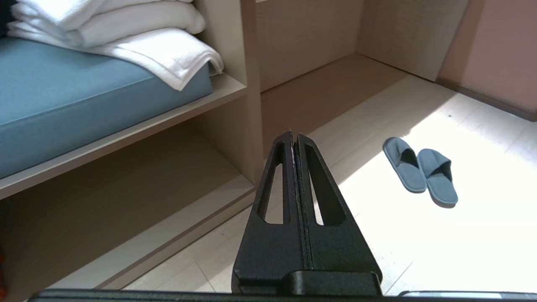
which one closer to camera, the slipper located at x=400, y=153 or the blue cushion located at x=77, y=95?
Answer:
blue cushion
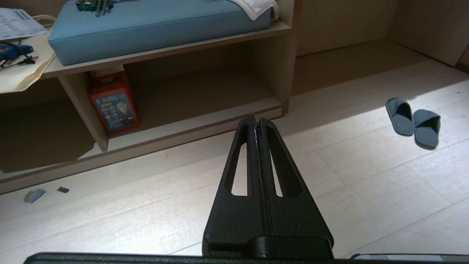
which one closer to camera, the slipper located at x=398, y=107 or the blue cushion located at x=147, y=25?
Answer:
blue cushion
